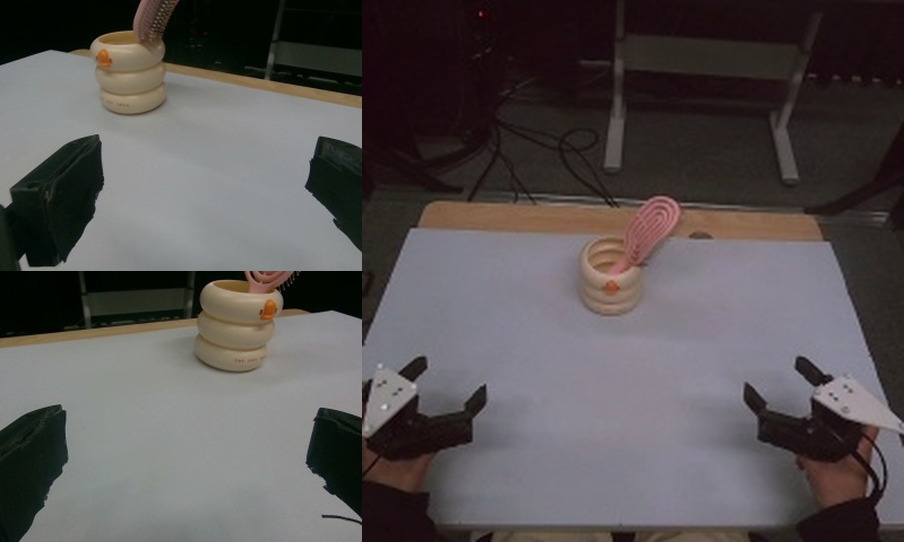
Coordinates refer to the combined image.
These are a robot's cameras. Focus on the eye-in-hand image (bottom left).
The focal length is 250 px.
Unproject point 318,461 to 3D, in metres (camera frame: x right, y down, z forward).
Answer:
(0.045, 0.018, 0.083)

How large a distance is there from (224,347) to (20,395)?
0.816ft

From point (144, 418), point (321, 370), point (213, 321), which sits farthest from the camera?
point (321, 370)

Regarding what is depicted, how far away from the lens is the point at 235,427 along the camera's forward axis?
0.818ft

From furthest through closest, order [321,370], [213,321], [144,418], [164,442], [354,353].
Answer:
1. [354,353]
2. [321,370]
3. [213,321]
4. [144,418]
5. [164,442]

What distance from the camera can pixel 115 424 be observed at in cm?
23.8

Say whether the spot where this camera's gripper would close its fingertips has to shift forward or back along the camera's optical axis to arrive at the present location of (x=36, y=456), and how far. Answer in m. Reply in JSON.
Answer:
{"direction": "back", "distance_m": 0.045}

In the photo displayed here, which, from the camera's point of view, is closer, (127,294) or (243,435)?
(243,435)

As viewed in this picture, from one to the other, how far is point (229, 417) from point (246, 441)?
3.5cm

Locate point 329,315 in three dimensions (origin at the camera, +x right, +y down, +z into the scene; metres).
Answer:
(0.347, -0.213, 0.597)

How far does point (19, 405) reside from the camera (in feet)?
0.81

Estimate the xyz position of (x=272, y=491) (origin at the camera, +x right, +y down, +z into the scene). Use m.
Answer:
(0.069, 0.065, 0.192)

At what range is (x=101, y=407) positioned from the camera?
10.08 inches

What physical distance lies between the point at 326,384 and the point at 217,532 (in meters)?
0.26

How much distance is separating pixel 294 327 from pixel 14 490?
561 millimetres

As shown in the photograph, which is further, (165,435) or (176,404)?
(176,404)

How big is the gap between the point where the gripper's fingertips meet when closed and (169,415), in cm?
14.1

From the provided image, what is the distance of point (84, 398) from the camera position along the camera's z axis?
267 millimetres

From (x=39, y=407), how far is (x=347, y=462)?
263 millimetres

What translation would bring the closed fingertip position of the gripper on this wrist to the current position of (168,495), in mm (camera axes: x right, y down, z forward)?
(-11, 58, 68)

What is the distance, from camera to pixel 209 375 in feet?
1.08

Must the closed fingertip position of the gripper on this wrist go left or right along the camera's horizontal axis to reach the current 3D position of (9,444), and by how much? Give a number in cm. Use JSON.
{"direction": "left", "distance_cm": 4.7}

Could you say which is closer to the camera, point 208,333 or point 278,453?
point 278,453

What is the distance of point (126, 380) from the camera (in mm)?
303

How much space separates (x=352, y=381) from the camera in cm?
34.8

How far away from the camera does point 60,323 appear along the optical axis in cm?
155.9
